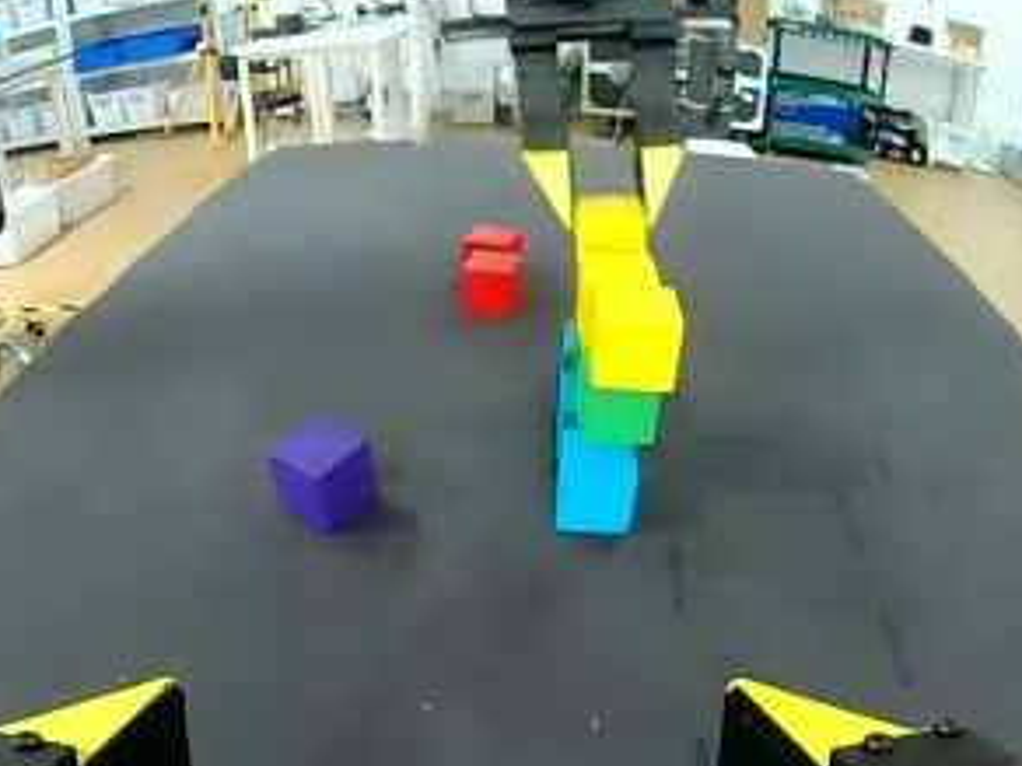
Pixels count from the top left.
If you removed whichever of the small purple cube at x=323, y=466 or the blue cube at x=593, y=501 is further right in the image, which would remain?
the small purple cube
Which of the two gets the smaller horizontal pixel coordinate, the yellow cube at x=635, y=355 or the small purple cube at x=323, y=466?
the small purple cube
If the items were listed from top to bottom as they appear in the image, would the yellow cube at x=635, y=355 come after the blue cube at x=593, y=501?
no
